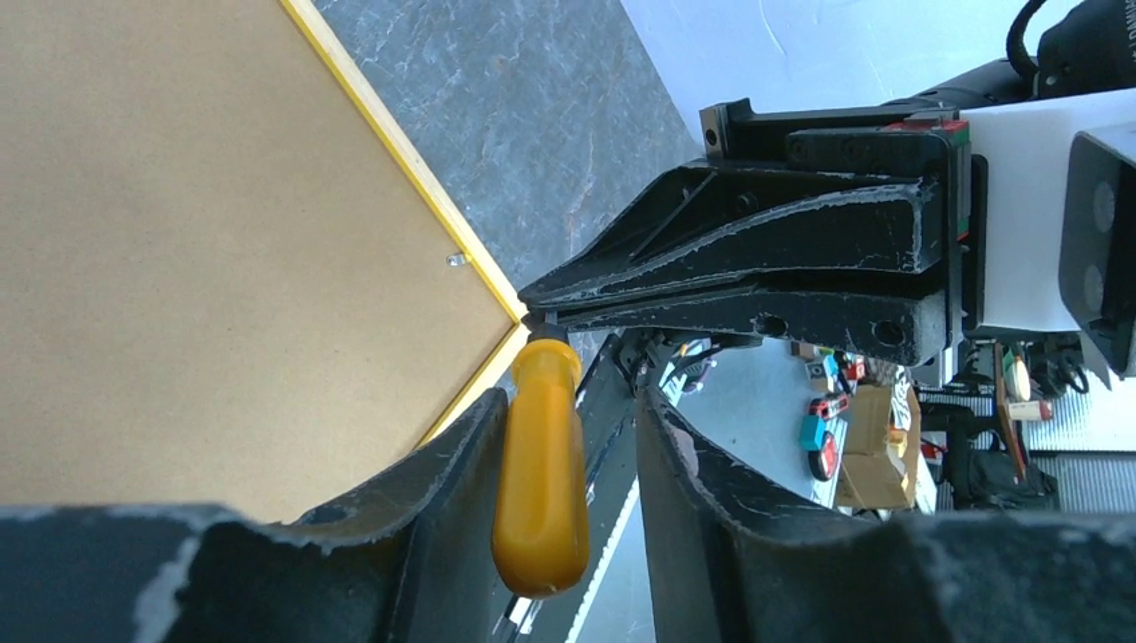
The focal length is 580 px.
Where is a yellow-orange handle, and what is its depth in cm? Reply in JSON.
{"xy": [540, 469], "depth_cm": 11.4}
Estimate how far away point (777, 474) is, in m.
0.84
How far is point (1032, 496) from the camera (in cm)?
334.4
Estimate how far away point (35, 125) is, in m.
0.28
